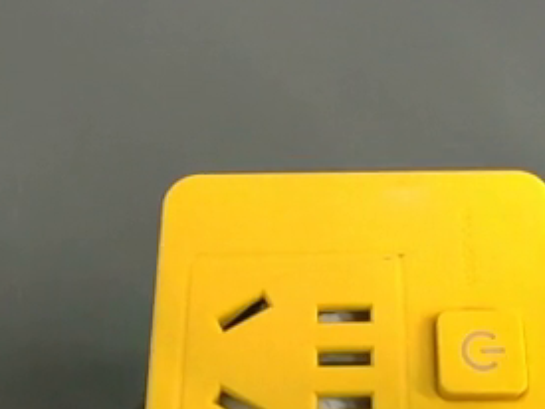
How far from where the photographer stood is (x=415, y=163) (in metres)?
0.28

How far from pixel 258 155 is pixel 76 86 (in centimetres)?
5.7

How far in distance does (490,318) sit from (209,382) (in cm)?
3.9

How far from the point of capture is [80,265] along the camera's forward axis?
208 millimetres

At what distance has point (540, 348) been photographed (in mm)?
101

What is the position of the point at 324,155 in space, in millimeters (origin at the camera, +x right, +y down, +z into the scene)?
(18, -16, 260)

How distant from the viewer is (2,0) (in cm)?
23.6

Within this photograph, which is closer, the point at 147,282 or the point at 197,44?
the point at 147,282

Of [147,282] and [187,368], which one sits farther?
[147,282]

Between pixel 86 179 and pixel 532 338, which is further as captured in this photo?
pixel 86 179

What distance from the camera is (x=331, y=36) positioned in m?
0.29

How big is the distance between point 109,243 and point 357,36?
131mm

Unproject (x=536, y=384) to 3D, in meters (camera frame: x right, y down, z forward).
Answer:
(0.035, 0.024, 0.099)

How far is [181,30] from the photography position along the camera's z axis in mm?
259

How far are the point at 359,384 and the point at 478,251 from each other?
0.03m

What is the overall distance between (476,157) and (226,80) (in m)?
0.10

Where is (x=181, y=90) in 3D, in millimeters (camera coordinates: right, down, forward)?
(-27, -34, 248)

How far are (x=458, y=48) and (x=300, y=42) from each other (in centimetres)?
7.6

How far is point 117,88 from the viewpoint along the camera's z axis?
238mm

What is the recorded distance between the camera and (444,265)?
108 millimetres

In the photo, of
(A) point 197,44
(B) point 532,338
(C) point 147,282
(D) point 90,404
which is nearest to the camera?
(B) point 532,338

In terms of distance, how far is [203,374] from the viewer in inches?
4.11

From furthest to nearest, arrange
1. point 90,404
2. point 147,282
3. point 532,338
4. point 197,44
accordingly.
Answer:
point 197,44 → point 147,282 → point 90,404 → point 532,338
